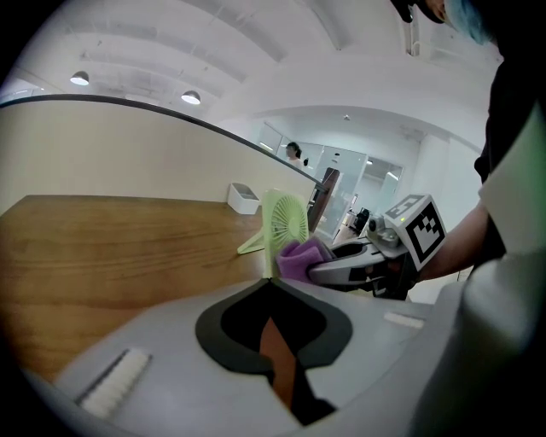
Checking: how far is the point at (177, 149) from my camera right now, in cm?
The camera is 32 centimetres from the point at (177, 149).
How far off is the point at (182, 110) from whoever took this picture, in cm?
About 339 centimetres.
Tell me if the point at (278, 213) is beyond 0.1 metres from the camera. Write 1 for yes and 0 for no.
1
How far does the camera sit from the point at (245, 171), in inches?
Approximately 21 inches.
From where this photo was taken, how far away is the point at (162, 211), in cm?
I'd say 28 centimetres.
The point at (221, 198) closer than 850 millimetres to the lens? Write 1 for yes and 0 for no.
1
